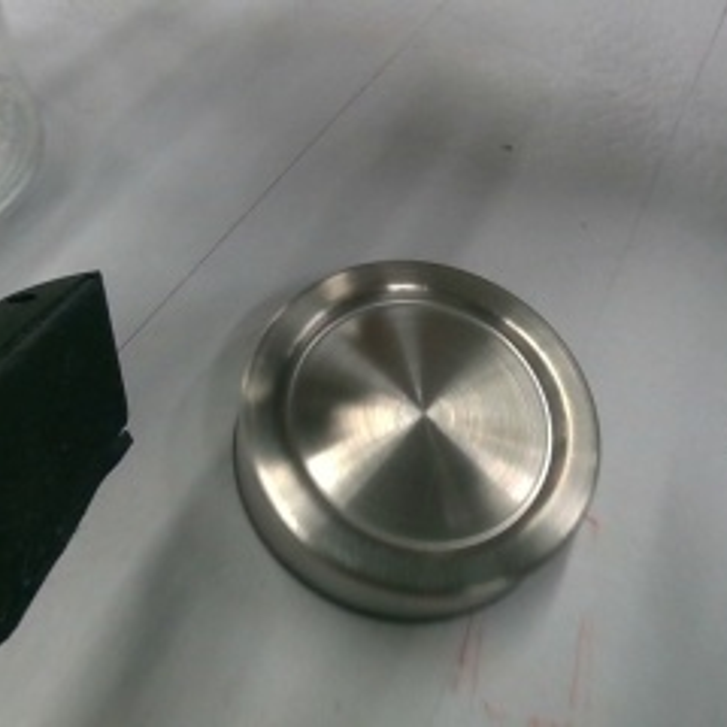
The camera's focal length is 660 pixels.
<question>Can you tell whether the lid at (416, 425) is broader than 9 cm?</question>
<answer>no</answer>
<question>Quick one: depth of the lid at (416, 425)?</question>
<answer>129 mm</answer>
